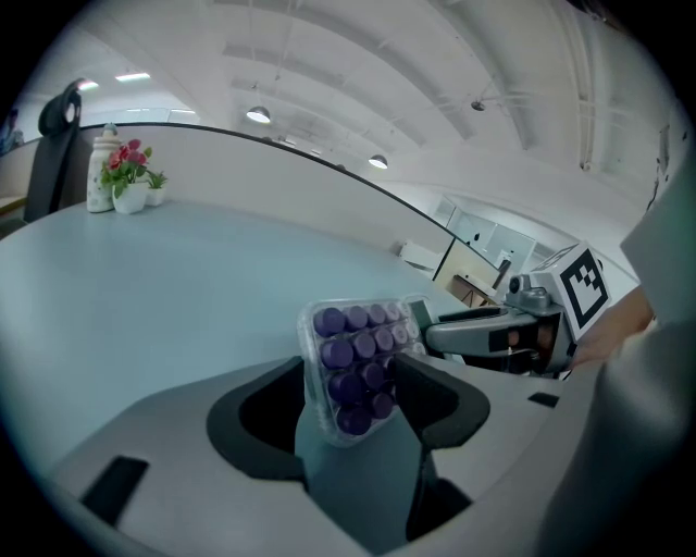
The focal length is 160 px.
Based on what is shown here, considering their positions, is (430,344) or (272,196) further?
(272,196)

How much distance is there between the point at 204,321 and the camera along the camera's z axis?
121 mm

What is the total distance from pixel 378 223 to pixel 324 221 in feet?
0.843

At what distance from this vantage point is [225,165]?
0.387 meters

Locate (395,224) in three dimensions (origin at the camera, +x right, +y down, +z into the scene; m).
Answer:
(0.228, -0.254, 0.765)

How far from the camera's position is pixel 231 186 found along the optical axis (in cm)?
42.8

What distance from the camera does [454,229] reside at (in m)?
4.802

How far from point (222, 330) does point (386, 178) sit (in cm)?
636.1

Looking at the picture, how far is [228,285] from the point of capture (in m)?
0.177

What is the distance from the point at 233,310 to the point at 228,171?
1.703 feet

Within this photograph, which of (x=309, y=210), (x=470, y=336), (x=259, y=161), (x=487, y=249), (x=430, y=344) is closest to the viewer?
(x=470, y=336)

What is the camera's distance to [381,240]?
30.66 inches

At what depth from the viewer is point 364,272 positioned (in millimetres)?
404

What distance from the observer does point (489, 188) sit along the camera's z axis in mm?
2544

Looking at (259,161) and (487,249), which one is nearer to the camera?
(259,161)

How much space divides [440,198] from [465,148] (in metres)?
1.448

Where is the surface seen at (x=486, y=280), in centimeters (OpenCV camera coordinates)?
(175.1, 4.3, 172.7)

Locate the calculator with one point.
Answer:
(356,366)
